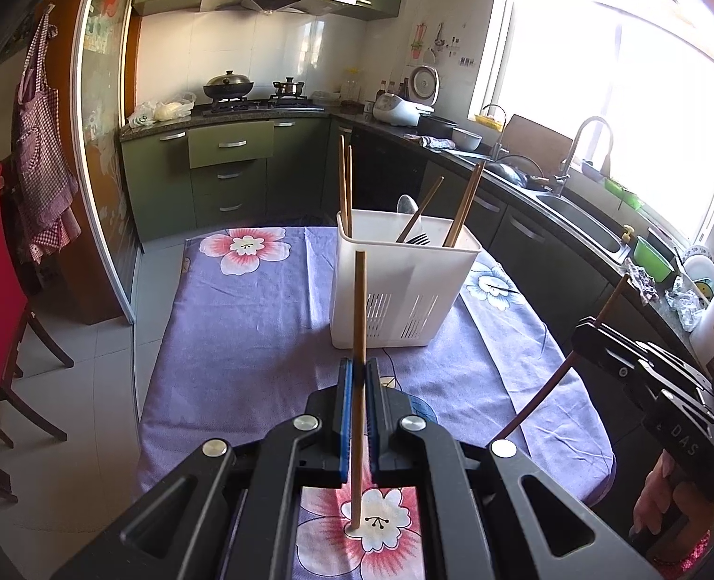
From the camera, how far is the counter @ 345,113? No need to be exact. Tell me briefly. Looking through the camera, the counter @ 345,113 is about 63 in away.
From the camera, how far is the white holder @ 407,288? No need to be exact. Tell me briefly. Looking through the camera, the white holder @ 407,288 is about 12 in away.
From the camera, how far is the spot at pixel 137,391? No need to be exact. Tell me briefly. Looking through the camera, the spot at pixel 137,391 is about 34 in away.
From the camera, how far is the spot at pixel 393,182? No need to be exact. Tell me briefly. Looking through the camera, the spot at pixel 393,182 is about 50 in away.
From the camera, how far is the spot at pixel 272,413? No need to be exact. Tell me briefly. Looking through the camera, the spot at pixel 272,413 is about 11 in away.
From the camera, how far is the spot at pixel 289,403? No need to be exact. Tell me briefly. Looking through the camera, the spot at pixel 289,403 is about 11 in away.
